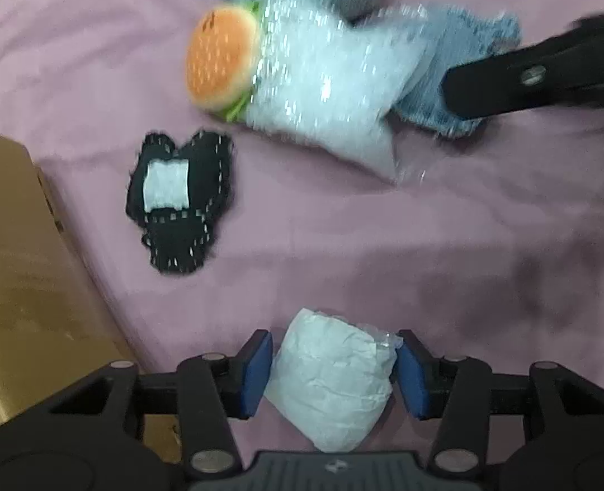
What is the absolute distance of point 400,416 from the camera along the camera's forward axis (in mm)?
151

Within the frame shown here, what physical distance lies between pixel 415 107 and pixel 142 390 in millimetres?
137

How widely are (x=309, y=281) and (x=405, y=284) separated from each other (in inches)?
1.54

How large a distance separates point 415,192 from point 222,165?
83mm

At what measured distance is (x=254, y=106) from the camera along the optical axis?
159mm

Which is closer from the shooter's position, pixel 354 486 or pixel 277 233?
pixel 354 486

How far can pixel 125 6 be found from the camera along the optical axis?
8.99 inches

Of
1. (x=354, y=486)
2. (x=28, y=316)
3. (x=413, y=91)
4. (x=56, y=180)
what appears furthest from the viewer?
(x=56, y=180)

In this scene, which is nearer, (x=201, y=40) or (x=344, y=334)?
(x=344, y=334)

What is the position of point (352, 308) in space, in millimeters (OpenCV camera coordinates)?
(20, 25, 164)

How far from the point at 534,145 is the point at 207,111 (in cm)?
15.2

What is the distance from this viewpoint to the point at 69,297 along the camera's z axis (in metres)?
0.16

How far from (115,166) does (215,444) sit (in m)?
0.18

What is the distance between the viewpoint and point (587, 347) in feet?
0.43

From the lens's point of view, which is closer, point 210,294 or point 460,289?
point 460,289

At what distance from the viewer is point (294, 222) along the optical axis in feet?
0.58

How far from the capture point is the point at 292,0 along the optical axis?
14.4cm

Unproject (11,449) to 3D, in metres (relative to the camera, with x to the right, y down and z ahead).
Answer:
(-0.052, 0.035, 0.053)

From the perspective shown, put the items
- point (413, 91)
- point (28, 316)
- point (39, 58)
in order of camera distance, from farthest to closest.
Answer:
point (39, 58), point (413, 91), point (28, 316)

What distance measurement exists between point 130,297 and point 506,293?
169mm

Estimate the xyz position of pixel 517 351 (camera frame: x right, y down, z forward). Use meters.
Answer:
(0.082, 0.041, 0.141)

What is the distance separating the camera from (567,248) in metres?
0.14

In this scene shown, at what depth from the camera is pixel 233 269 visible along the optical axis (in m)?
0.18
